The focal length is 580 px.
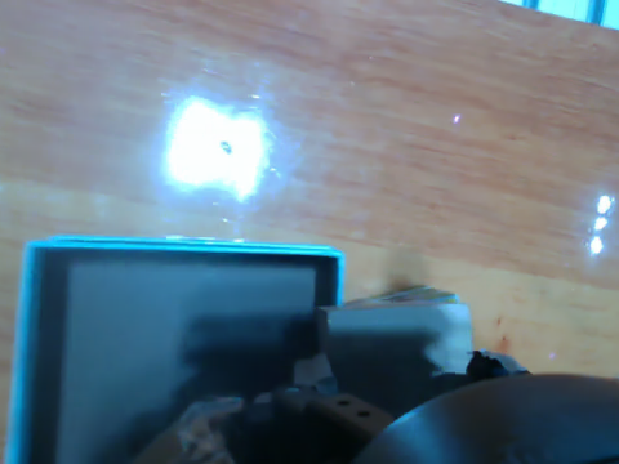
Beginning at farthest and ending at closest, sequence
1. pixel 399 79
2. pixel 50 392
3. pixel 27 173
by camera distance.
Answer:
pixel 399 79 > pixel 27 173 > pixel 50 392

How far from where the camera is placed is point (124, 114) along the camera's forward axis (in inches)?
13.30

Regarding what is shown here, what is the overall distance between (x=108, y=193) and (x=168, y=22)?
0.348 feet

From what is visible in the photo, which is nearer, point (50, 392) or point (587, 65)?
point (50, 392)

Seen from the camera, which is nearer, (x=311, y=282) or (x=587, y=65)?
(x=311, y=282)

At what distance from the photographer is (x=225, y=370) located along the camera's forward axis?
1.114ft

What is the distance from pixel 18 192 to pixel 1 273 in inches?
1.84

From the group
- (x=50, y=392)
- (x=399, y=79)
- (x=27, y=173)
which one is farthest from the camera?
(x=399, y=79)

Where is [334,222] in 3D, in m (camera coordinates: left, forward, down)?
(-0.015, 0.355, -0.006)

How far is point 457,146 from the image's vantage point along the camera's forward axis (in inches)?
14.42

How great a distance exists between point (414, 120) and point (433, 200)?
5.1cm

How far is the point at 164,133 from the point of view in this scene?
0.341 m

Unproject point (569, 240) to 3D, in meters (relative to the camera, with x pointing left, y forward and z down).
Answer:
(-0.166, 0.377, 0.005)

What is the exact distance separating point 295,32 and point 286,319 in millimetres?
172

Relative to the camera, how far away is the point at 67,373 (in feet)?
1.068

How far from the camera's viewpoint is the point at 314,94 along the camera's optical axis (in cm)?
35.4

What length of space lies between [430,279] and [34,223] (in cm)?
23.6

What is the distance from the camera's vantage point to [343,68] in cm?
35.6

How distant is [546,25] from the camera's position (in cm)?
37.5

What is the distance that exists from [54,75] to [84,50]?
2.2 centimetres

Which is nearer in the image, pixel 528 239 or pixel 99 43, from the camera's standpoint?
pixel 99 43

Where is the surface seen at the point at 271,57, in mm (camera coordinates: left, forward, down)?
(23, 350, -105)

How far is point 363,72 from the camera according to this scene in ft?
1.175
